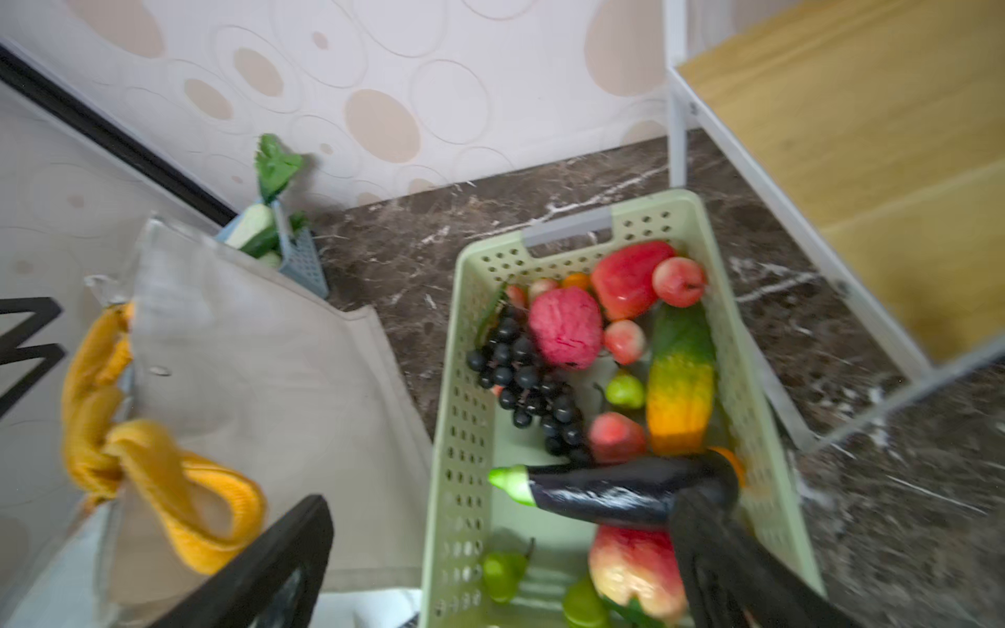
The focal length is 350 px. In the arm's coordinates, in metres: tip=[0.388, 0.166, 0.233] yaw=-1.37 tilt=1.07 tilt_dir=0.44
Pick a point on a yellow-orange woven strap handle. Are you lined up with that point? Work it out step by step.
Yellow-orange woven strap handle: pixel (106, 452)
Spot straight below the gripper: (601, 528)
Gap right in the image ≈ -0.195 m
Gap up in the image ≈ 0.029 m
Image right, in the arm's axes = (cos(yaw), sin(yaw)) = (cos(-1.37), sin(-1.37)) = (0.199, -0.980)
Image up, in the arm's axes = (-sin(yaw), cos(yaw)) = (0.980, 0.199)
Move = gap right · image right + gap up · image up = -0.195 · (0.199, -0.980) + 0.029 · (0.980, 0.199) = (-0.010, 0.197) m
Target = tip + move = (0.388, 0.166) + (-0.010, 0.197) = (0.378, 0.363) m
Distance to move = √((-0.010)² + 0.197²) = 0.197 m
Lined up (within 0.02 m)? 0.197 ≥ 0.02, so no
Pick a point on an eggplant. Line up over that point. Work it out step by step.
Eggplant: pixel (623, 495)
Spot straight below the gripper: (601, 528)
Gap right in the image ≈ 0.018 m
Gap up in the image ≈ 0.016 m
Image right, in the arm's axes = (cos(yaw), sin(yaw)) = (cos(-1.37), sin(-1.37)) = (0.199, -0.980)
Image up, in the arm's axes = (-sin(yaw), cos(yaw)) = (0.980, 0.199)
Move = gap right · image right + gap up · image up = 0.018 · (0.199, -0.980) + 0.016 · (0.980, 0.199) = (0.019, -0.014) m
Target = tip + move = (0.388, 0.166) + (0.019, -0.014) = (0.407, 0.152) m
Distance to move = √(0.019² + (-0.014)²) = 0.024 m
Already lined up (within 0.02 m)? 0.024 ≥ 0.02, so no
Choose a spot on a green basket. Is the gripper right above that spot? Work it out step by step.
Green basket: pixel (479, 522)
Spot straight below the gripper: (601, 528)
Gap right in the image ≈ -0.107 m
Gap up in the image ≈ 0.007 m
Image right, in the arm's axes = (cos(yaw), sin(yaw)) = (cos(-1.37), sin(-1.37)) = (0.199, -0.980)
Image up, in the arm's axes = (-sin(yaw), cos(yaw)) = (0.980, 0.199)
Move = gap right · image right + gap up · image up = -0.107 · (0.199, -0.980) + 0.007 · (0.980, 0.199) = (-0.014, 0.106) m
Target = tip + move = (0.388, 0.166) + (-0.014, 0.106) = (0.374, 0.272) m
Distance to move = √((-0.014)² + 0.106²) = 0.107 m
Lined up (within 0.02 m)? 0.107 ≥ 0.02, so no
